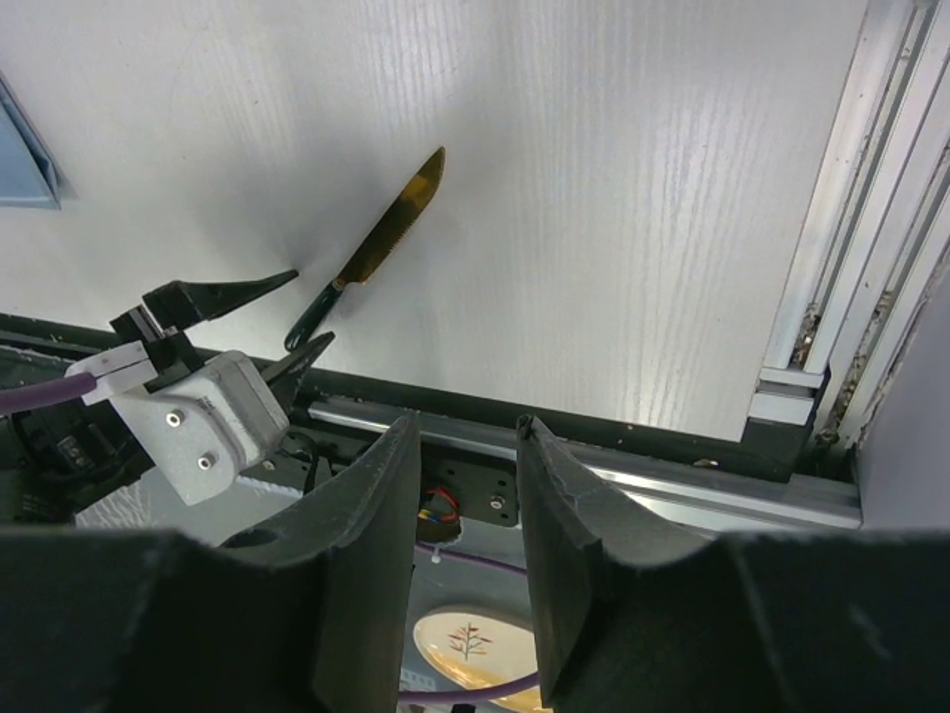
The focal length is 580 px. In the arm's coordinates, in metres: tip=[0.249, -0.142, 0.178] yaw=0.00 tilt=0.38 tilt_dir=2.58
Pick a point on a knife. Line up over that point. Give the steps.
Knife: at (417, 193)
Going straight down, the gripper lands at: (582, 178)
Error right in the image ≈ -0.084 m
Error up in the image ≈ -0.019 m
Image right, in the arm's axes = (cos(yaw), sin(yaw)) = (cos(0.00), sin(0.00)) = (1.000, 0.000)
Image up, in the arm's axes = (-sin(yaw), cos(yaw)) = (0.000, 1.000)
Move = error right × image right + error up × image up = -0.084 × (1.000, 0.000) + (-0.019) × (0.000, 1.000) = (-0.084, -0.019) m
Target = tip + move = (0.249, -0.142) + (-0.084, -0.019) = (0.165, -0.161) m
Distance to move = √((-0.084)² + (-0.019)²) = 0.086 m
Lined up before the move (within 0.02 m)? 0.086 ≥ 0.02, so no
